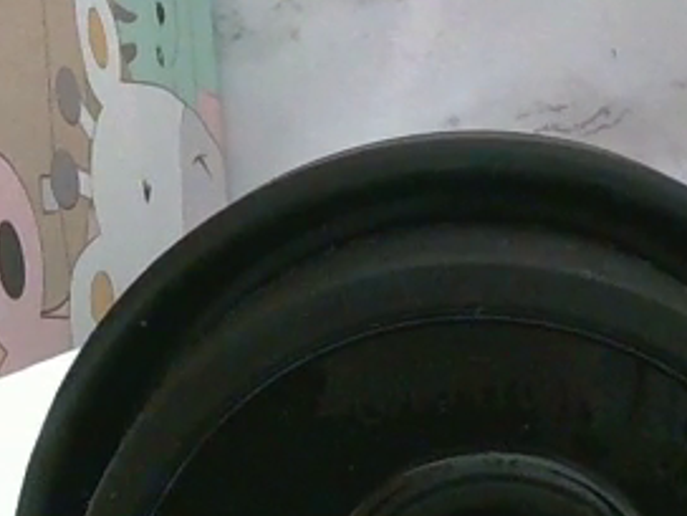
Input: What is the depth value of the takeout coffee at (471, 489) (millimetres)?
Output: 76 mm
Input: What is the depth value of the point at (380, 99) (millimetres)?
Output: 203 mm
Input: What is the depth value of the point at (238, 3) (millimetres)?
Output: 206 mm
